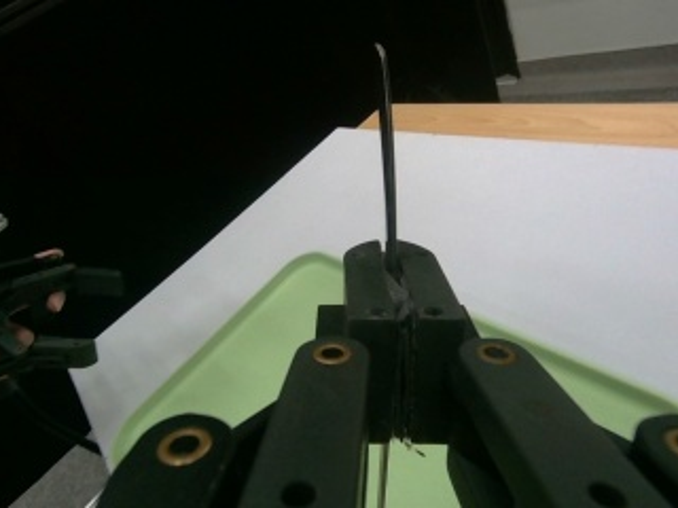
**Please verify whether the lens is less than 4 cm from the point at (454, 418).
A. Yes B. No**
B

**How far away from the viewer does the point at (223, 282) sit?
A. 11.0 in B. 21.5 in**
B

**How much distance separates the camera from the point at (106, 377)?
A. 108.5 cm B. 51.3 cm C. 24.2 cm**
B

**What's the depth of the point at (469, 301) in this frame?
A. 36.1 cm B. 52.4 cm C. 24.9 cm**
A

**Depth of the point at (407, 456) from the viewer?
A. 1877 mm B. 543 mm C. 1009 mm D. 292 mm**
D

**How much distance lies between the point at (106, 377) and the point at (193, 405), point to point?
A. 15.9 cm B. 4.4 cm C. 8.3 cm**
A

